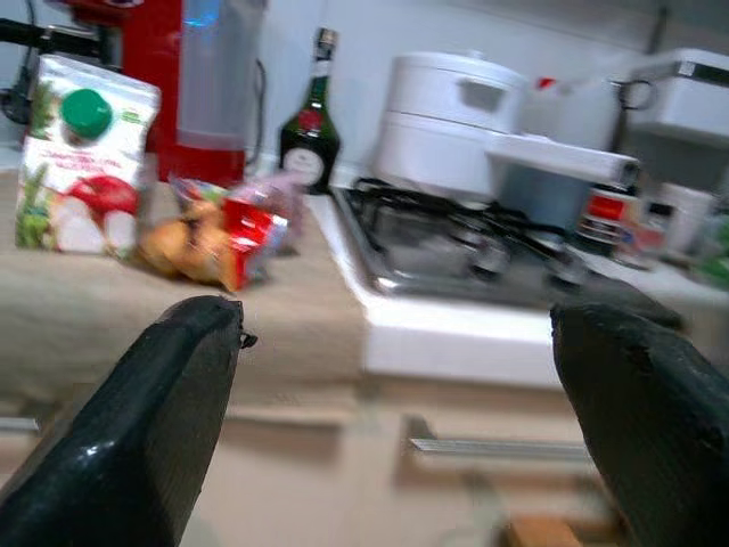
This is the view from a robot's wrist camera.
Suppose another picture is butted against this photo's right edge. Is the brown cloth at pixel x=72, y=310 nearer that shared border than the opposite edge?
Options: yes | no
no
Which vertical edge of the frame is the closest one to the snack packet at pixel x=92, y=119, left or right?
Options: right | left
left
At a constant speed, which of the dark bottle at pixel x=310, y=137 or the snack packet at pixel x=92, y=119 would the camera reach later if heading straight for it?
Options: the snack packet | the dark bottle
the dark bottle
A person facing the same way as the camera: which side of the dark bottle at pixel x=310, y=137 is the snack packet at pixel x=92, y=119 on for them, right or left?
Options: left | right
left
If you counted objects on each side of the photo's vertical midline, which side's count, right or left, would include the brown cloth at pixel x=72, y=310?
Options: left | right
left
